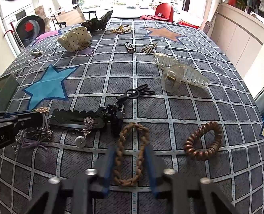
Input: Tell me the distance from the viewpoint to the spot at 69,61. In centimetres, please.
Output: Its depth is about 22.5 centimetres.
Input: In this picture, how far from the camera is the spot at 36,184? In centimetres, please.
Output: Around 9.2 centimetres.
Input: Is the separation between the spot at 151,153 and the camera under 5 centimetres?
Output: No.
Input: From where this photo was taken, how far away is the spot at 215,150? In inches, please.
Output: About 4.2 inches from the camera.
